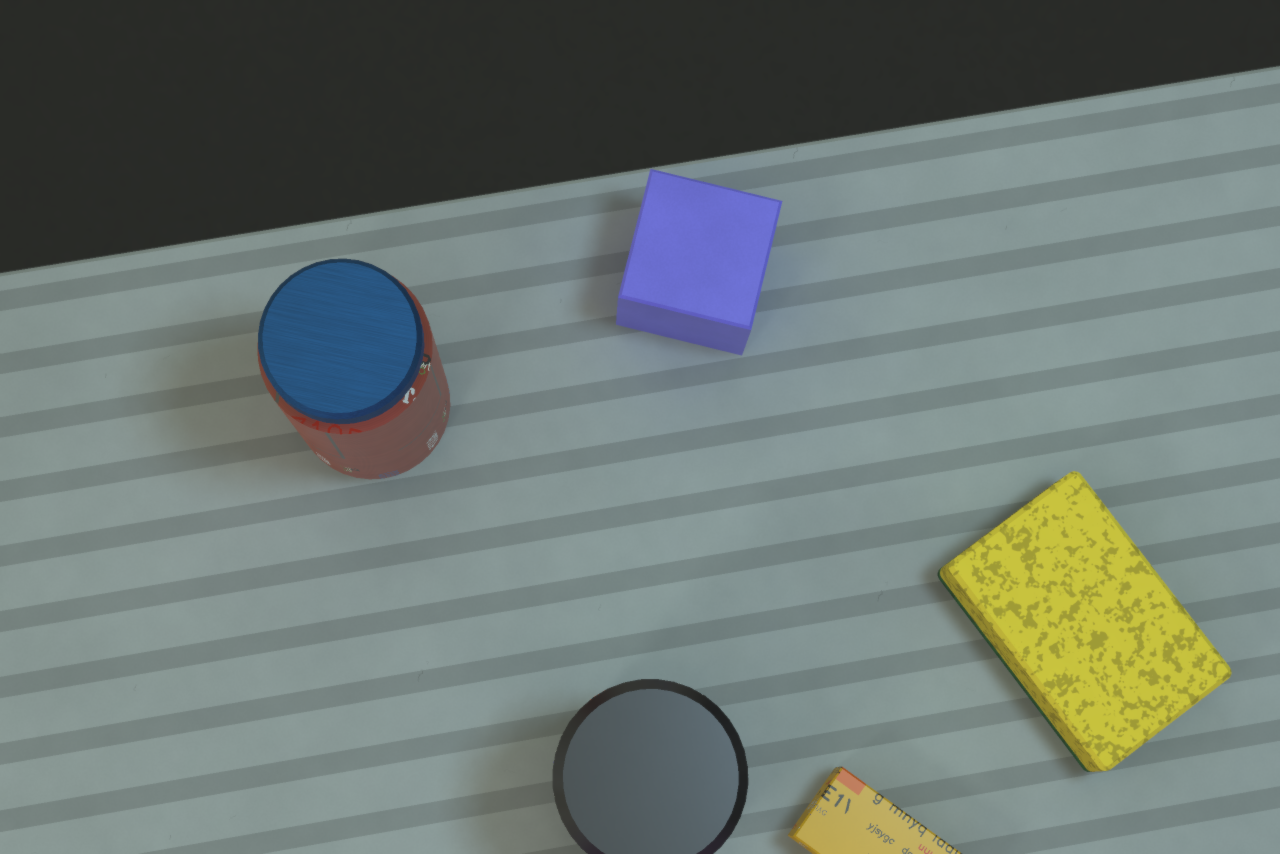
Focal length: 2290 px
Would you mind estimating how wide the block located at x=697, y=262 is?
56 millimetres
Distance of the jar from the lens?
844 millimetres
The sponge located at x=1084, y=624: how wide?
74 millimetres
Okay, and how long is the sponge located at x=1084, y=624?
107 millimetres
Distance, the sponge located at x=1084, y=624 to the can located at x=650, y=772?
207 millimetres
